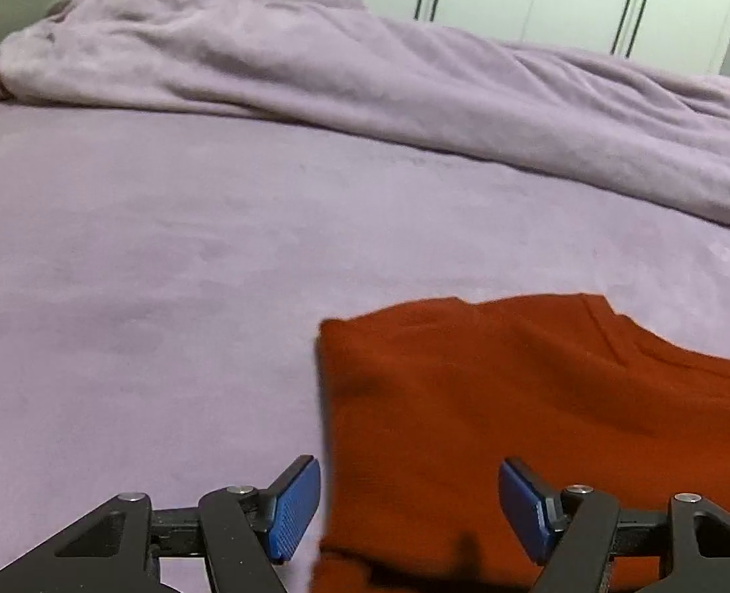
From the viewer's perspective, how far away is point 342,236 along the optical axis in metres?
0.389

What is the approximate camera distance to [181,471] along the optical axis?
0.203 m

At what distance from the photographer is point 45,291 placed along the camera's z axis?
11.43 inches

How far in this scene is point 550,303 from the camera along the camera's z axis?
0.318 meters

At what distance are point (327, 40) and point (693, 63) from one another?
174.1 cm

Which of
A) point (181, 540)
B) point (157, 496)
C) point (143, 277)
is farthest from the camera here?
point (143, 277)

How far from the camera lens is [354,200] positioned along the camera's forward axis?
0.443 m

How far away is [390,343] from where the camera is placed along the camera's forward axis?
10.49 inches

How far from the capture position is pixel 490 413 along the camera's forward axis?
0.761 ft

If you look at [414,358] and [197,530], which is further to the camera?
[414,358]

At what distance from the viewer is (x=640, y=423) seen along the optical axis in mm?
233

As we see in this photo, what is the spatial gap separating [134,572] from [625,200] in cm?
63.6

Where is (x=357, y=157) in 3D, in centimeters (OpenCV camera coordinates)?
(-1.0, -15.5, 53.5)

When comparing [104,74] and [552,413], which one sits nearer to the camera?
[552,413]

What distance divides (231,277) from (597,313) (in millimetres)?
251

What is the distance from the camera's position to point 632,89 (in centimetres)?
72.6

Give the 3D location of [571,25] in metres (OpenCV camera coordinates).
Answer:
(0.786, -1.107, 1.641)

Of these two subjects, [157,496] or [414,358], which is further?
[414,358]

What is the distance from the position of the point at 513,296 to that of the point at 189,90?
21.46 inches

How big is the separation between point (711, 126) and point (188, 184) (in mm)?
775

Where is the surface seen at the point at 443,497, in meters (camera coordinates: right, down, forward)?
(0.032, 0.082, 0.190)

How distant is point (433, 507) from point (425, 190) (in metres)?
0.354

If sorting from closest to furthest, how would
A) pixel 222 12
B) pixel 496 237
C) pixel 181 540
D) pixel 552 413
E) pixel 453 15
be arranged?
pixel 181 540
pixel 552 413
pixel 496 237
pixel 222 12
pixel 453 15
